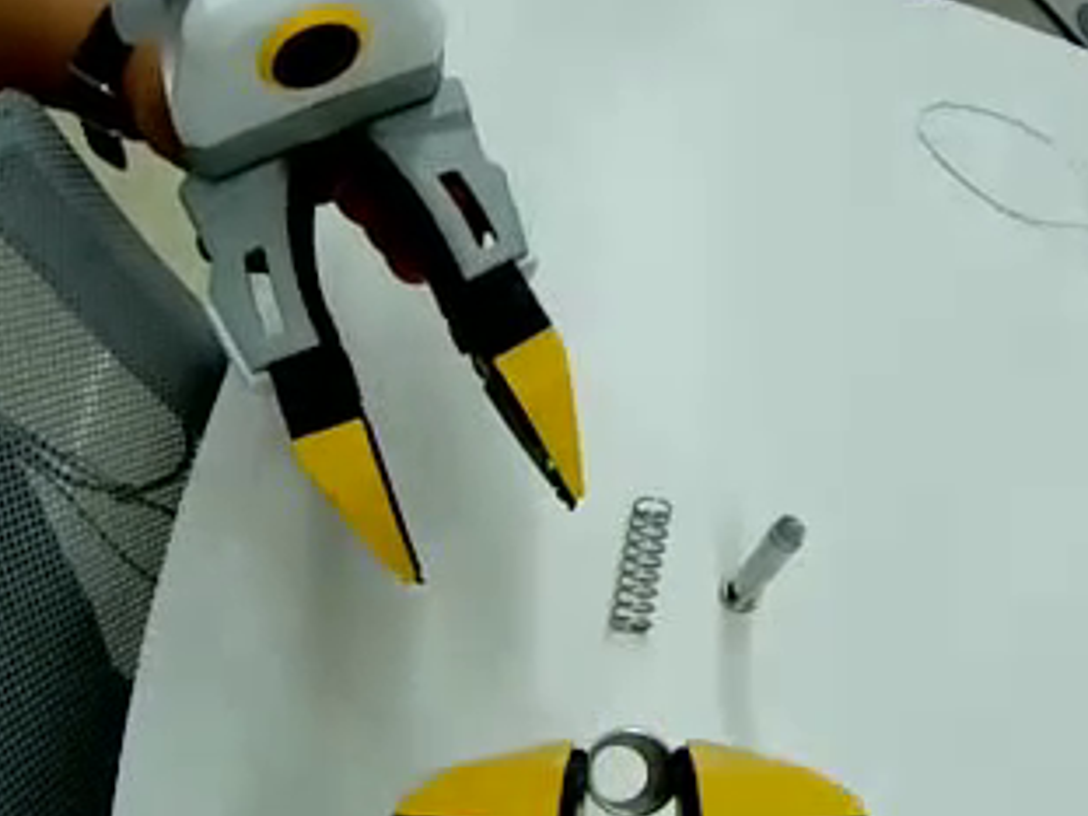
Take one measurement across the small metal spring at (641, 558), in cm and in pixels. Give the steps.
Real size: about 5.2 cm
Endpoints: (629, 631), (651, 499)
Size in the image = sqrt((651 - 629)^2 + (631 - 499)^2) = 134 px
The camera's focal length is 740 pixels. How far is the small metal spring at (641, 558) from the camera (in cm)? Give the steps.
Distance from the camera = focal length * real size / size in the image = 740 * 5.2 / 134 = 28.7 cm
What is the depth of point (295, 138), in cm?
18.1
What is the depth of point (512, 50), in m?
0.482
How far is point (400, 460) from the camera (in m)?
0.289
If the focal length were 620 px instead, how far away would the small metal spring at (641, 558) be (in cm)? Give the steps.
Distance from the camera = focal length * real size / size in the image = 620 * 5.2 / 134 = 24.1 cm
